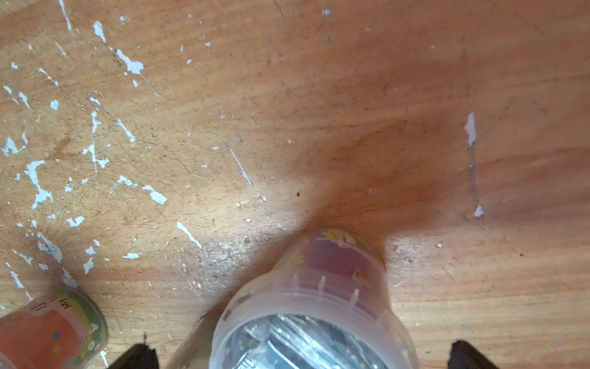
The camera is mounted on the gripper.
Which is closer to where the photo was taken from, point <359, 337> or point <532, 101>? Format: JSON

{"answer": "point <359, 337>"}

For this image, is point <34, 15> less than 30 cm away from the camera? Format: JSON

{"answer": true}

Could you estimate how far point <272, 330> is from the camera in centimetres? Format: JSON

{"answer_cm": 9.9}

